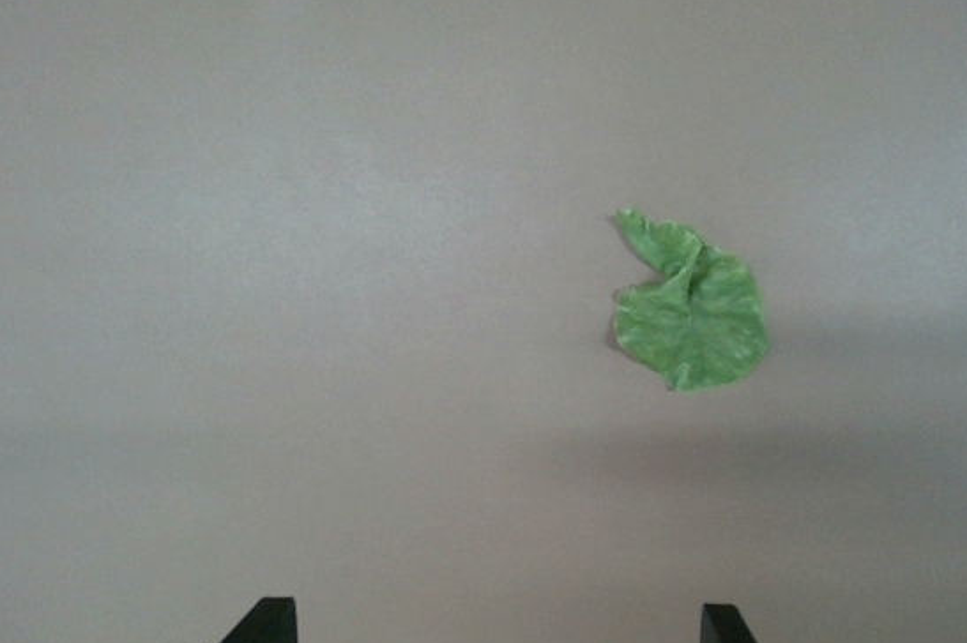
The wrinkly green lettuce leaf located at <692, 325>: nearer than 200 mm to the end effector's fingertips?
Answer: No
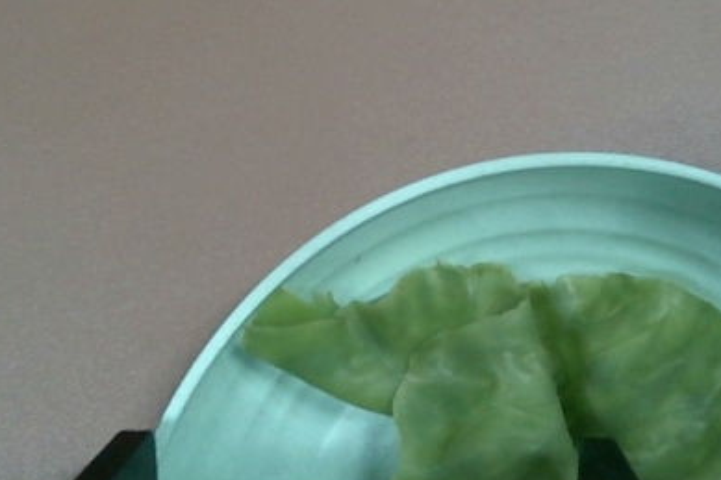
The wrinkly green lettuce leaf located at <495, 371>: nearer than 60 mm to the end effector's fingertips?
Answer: Yes
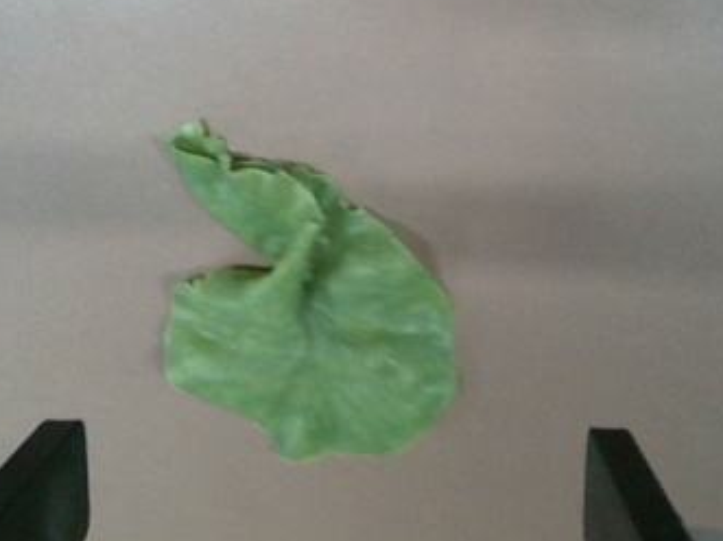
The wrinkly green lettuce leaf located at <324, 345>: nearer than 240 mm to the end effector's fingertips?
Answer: Yes
